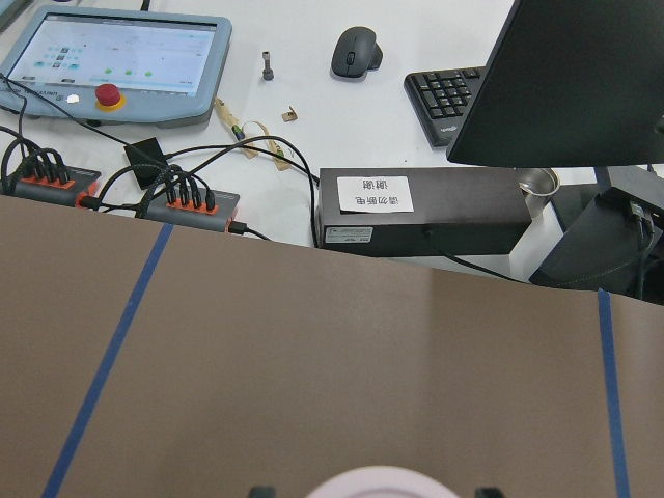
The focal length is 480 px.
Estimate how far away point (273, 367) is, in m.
0.380
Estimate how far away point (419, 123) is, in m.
0.684
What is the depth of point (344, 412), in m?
0.365
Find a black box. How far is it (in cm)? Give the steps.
Position in the image: (469, 210)
Edges: (318, 213), (527, 211)
Apparent size = √((527 - 318)² + (213 - 211)²) = 209 px
Actual size ≈ 22.9 cm
Depth = focal length × actual size / apparent size = 480 × 22.9 / 209 = 52.6 cm
